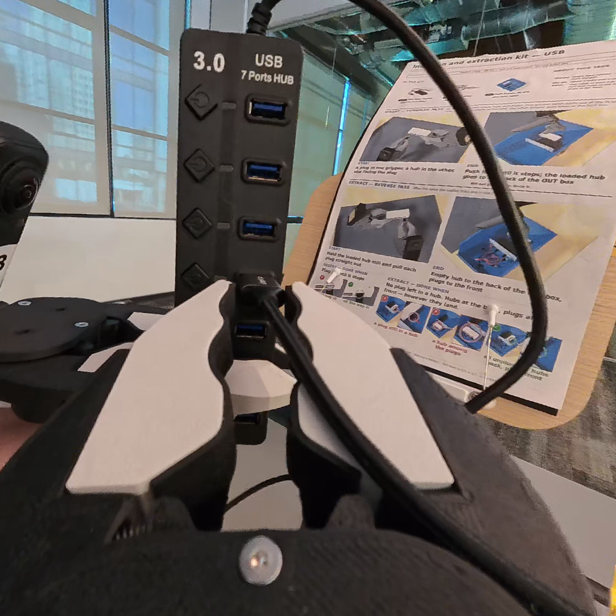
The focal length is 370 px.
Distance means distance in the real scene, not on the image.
<question>Straight-line distance, pixel <242, 517> to pixel <454, 62>?</question>
<answer>63.1 centimetres.</answer>
<question>In three-dimensional space, how far apart are pixel <390, 255> and pixel <286, 375>?</question>
<answer>31.7 centimetres.</answer>
<question>I'd like the distance from the camera to pixel <144, 265>.</question>
<answer>314.8 centimetres.</answer>
<question>Along the camera's optical axis, how much farther is pixel <390, 255> than pixel <279, 499>?</question>
<answer>6.3 centimetres.</answer>
<question>What is the depth value of pixel <242, 517>?</question>
<answer>35.2 centimetres.</answer>
